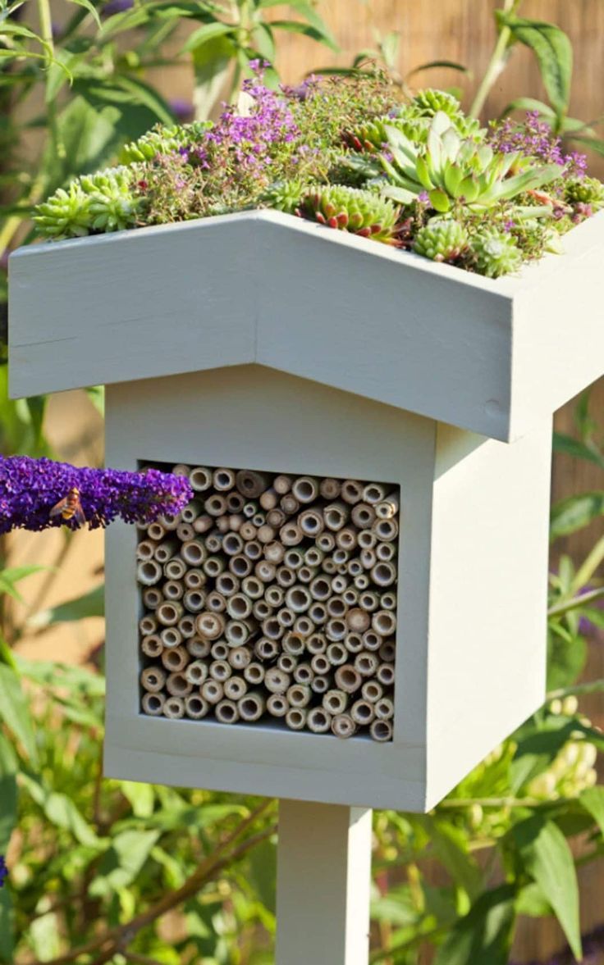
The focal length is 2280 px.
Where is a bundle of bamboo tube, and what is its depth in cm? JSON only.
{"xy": [272, 603], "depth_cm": 131.4}
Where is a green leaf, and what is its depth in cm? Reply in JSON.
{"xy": [547, 57], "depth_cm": 174.2}
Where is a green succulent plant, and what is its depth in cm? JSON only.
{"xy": [455, 169], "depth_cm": 127.1}
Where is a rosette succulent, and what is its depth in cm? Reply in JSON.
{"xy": [352, 211], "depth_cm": 125.3}
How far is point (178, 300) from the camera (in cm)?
126.6
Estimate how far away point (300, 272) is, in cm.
124.1
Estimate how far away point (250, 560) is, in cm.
131.9
